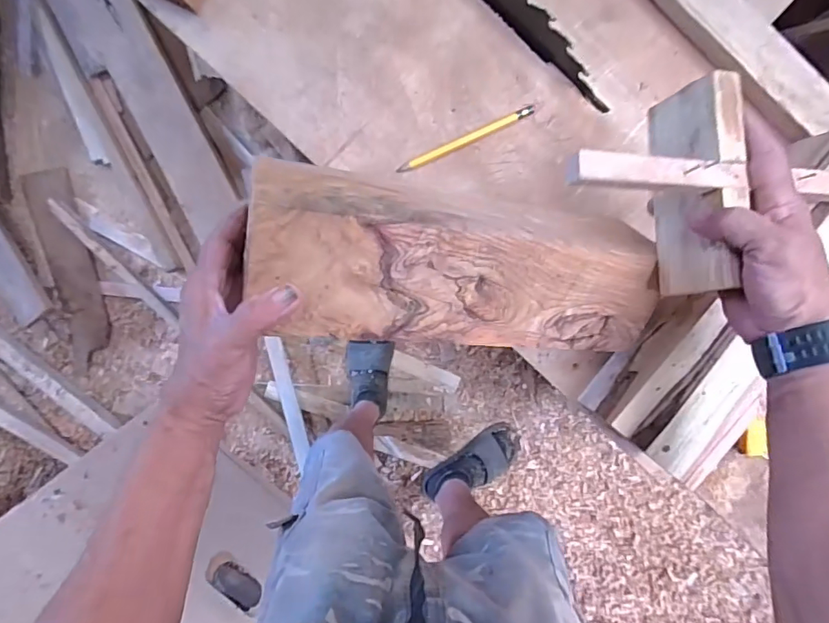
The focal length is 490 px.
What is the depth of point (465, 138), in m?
0.544
